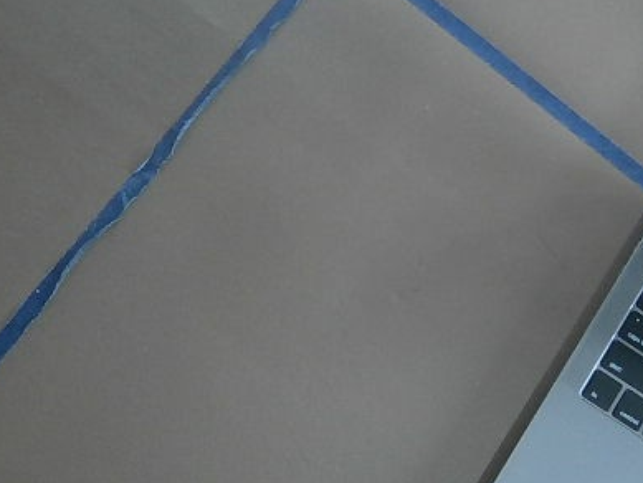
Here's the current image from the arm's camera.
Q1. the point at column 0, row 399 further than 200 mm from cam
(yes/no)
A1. Yes

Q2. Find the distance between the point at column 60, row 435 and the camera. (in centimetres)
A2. It's roughly 38.7 cm from the lens.

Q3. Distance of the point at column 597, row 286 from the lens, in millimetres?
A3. The camera is 401 mm from the point at column 597, row 286.

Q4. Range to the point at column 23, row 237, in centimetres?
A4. Approximately 40.2 cm.

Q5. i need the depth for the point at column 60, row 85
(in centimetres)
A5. 41.4 cm from the camera.

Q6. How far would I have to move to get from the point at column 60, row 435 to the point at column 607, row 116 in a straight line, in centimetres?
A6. Close to 33.0 cm.

